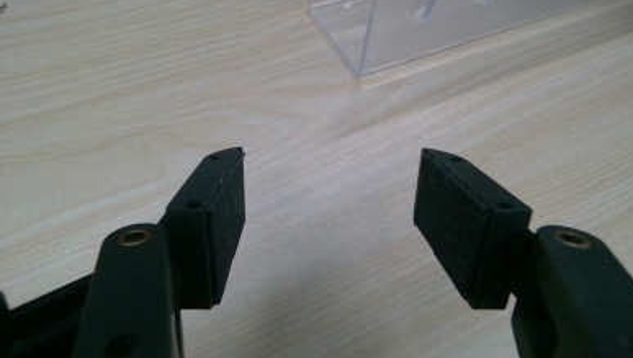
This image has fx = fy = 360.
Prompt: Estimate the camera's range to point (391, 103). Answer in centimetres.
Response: 18.3 centimetres

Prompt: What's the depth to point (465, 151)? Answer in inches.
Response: 6.7 inches

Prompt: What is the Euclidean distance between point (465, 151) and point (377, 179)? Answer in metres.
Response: 0.047 metres

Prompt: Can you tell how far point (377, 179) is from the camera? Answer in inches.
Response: 6.3 inches

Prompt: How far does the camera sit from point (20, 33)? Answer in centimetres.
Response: 19.6 centimetres

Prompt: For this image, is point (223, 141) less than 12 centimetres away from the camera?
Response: no

